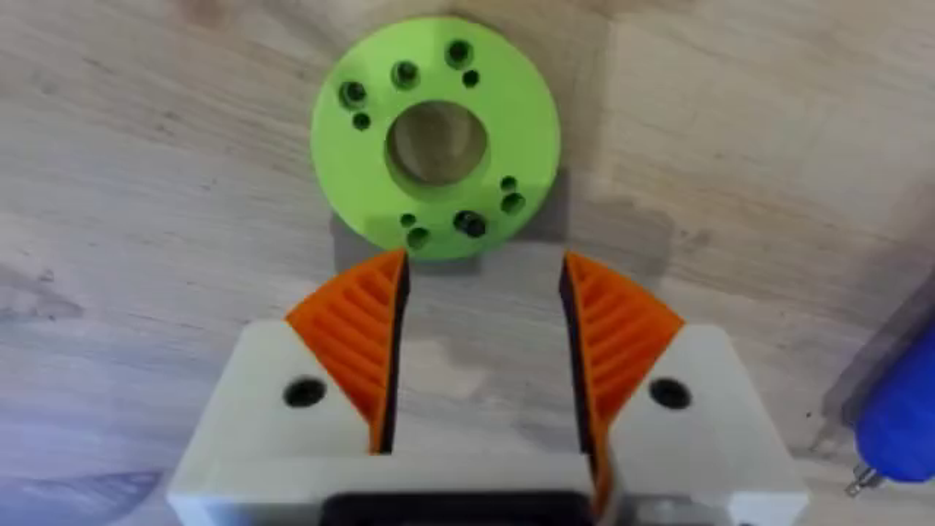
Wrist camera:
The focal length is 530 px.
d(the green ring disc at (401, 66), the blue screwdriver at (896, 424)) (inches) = 11.3
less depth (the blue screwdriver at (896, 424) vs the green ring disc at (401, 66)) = green ring disc
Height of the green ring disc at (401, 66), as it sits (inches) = 0.8
